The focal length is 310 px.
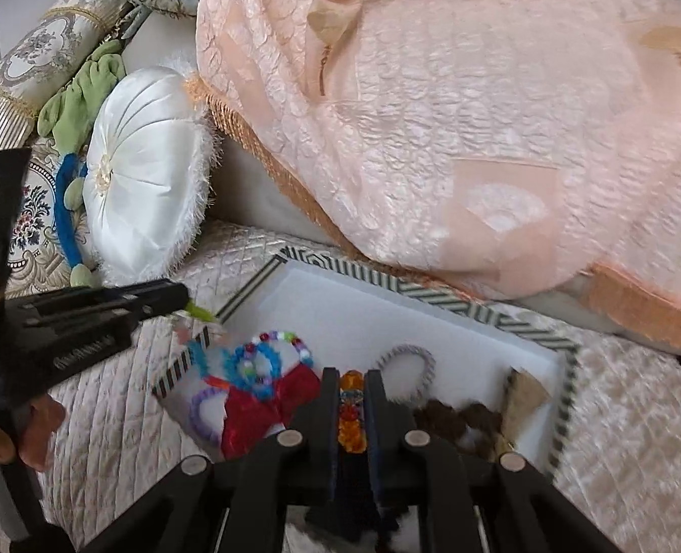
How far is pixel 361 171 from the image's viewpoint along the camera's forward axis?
29.5 centimetres

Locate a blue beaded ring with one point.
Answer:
[255,362]

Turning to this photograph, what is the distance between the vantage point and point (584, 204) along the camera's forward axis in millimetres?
173

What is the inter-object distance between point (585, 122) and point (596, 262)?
0.375 feet

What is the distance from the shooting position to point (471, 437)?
7.62 inches

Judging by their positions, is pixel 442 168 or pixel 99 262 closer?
pixel 442 168

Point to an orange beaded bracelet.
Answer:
(349, 421)

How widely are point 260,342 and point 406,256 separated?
0.17 m

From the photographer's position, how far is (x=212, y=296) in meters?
0.39

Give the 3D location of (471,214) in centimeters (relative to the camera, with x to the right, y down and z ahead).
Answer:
(10.8, -5.3, 23.9)

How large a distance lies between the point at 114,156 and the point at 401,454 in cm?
53.5

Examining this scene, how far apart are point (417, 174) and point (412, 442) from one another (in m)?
0.25

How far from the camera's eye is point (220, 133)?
1.242 ft

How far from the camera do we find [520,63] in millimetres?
183

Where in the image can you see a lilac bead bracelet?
[203, 412]

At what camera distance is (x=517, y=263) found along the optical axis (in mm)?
228

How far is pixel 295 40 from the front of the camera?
0.24 metres

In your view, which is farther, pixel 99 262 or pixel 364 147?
pixel 99 262

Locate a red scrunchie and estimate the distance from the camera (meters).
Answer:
(259, 409), 0.228 meters

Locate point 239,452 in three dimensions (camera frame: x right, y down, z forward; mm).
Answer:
(-80, 136, 204)

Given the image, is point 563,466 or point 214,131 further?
point 214,131
